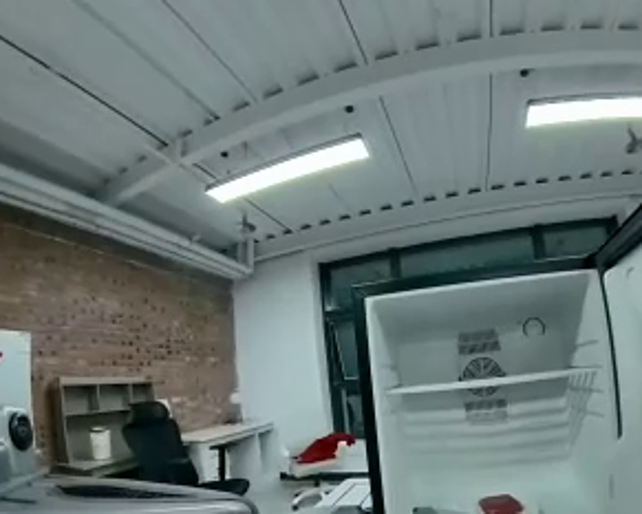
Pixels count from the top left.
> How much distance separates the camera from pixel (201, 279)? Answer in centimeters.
385.1 cm
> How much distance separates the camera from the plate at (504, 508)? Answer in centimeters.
40.3 cm
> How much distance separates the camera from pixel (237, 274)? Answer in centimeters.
406.1 cm
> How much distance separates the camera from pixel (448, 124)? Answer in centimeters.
239.8 cm
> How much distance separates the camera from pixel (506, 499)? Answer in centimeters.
42.6 cm
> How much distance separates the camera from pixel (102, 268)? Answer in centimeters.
272.9 cm
